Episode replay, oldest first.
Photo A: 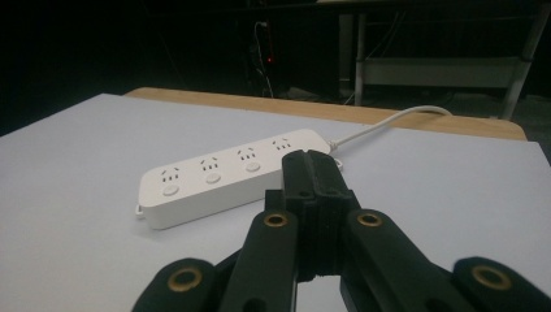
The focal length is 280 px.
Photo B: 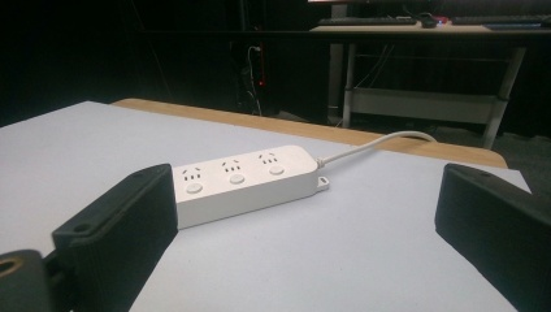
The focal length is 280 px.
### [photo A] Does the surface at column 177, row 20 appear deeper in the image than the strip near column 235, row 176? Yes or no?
Yes

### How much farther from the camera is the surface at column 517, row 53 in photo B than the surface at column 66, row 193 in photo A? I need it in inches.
37.3 inches

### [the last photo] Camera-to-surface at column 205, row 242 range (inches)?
10.1 inches

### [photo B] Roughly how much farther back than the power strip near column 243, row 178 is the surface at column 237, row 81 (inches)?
64.9 inches

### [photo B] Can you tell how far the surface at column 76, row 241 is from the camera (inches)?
2.1 inches

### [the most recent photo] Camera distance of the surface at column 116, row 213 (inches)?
2.5 inches

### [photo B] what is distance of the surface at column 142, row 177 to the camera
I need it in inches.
3.2 inches

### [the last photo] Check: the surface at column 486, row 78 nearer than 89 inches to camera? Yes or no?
Yes

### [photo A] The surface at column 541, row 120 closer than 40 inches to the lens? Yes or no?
No

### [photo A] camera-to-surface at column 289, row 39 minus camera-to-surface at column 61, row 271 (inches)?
72.3 inches

